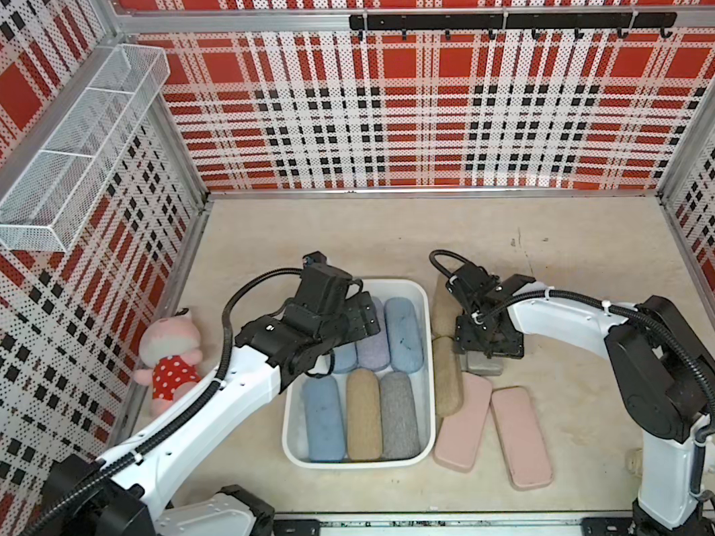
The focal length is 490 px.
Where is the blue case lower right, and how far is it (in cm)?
(322, 412), 85.5 cm
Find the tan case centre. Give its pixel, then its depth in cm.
(363, 416), 84.4 cm
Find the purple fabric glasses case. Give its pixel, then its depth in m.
(373, 353), 0.922 m
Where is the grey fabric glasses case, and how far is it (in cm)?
(400, 440), 81.8 cm
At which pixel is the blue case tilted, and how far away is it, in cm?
(343, 356), 91.8 cm
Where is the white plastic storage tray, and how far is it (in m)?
(423, 291), 0.965 m
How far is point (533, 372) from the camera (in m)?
0.930
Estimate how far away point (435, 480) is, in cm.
82.0
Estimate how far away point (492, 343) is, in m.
0.817
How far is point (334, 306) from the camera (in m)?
0.644
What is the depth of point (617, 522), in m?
0.766
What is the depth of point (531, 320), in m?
0.656
